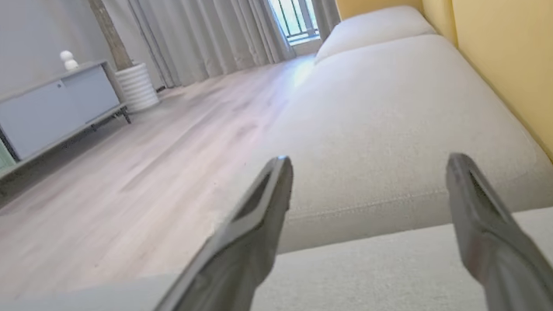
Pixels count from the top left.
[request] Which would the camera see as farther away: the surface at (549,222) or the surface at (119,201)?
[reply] surface at (119,201)
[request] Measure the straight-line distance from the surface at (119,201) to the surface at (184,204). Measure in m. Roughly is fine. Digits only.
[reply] 0.4
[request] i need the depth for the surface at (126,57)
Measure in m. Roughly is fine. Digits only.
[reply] 3.4
